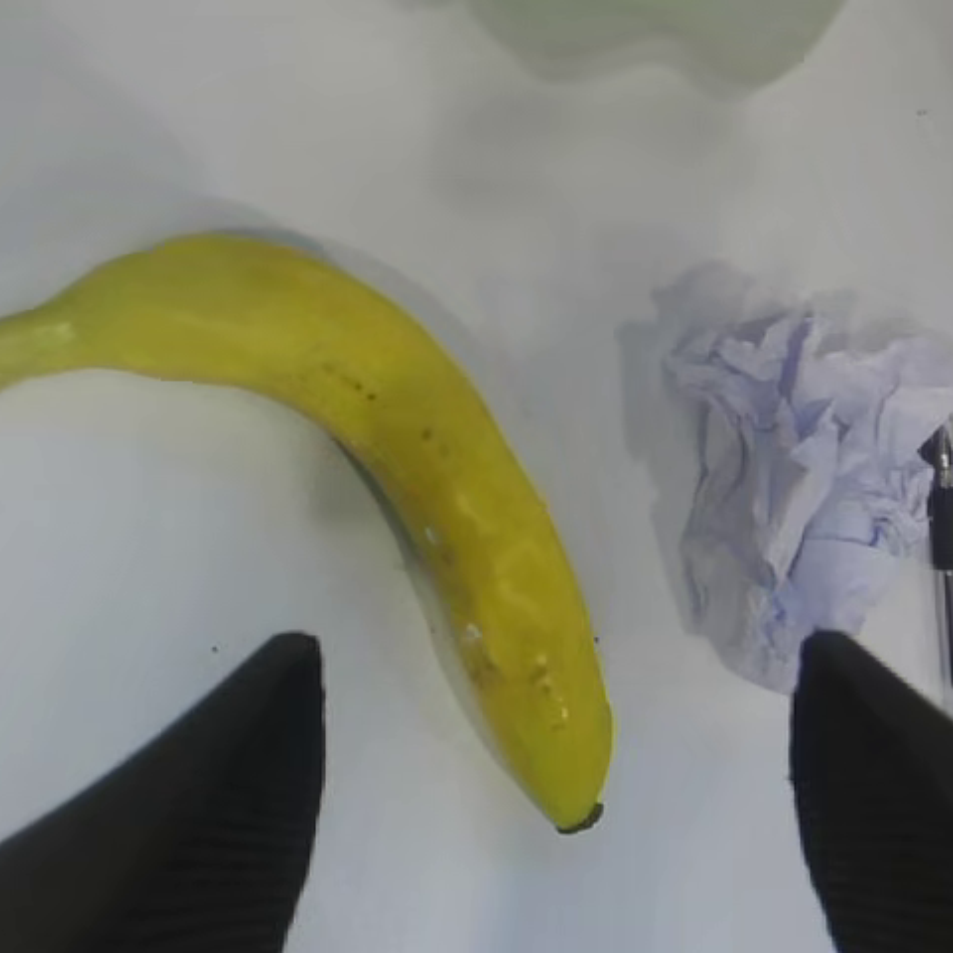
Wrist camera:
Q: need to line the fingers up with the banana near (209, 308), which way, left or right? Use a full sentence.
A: To reach the banana near (209, 308), the hand has to go left.
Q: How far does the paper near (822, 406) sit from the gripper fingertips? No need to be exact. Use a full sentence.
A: The straight-line distance between the gripper tips and the paper near (822, 406) is 18 centimeters.
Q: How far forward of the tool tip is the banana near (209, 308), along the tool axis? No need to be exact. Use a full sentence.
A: To be level with the banana near (209, 308), the gripper must still advance 11 centimeters.
